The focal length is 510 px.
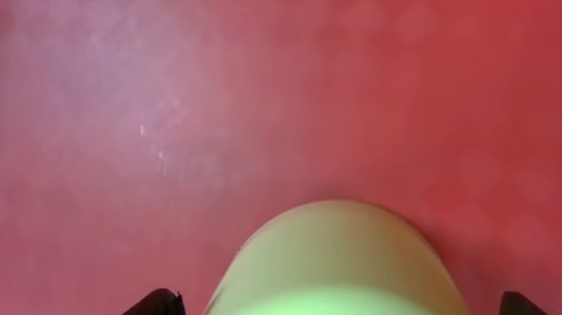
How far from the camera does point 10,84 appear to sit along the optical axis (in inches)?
7.88

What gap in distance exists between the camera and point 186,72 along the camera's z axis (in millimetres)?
180

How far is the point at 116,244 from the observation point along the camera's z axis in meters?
0.184

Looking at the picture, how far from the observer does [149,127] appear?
183mm

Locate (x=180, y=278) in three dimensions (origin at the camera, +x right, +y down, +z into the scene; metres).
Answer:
(-0.033, 0.040, 0.177)

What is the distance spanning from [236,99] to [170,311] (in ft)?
0.314

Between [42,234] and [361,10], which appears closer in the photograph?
[361,10]

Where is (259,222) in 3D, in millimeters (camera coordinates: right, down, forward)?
(-6, 21, 170)

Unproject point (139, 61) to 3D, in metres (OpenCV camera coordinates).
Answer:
(-0.050, -0.035, 0.186)

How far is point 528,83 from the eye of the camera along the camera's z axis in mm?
148

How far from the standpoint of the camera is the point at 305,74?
0.552 feet

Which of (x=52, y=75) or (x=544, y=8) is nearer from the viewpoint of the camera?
(x=544, y=8)

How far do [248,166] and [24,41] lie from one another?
0.102 metres

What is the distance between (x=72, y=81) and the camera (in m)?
0.193

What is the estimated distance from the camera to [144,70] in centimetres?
18.5

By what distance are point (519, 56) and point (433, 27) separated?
0.028 meters

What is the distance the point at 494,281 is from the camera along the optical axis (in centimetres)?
14.8

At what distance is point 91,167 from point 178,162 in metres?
0.034

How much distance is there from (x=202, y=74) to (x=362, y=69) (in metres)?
0.056

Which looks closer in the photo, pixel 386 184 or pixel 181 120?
pixel 386 184
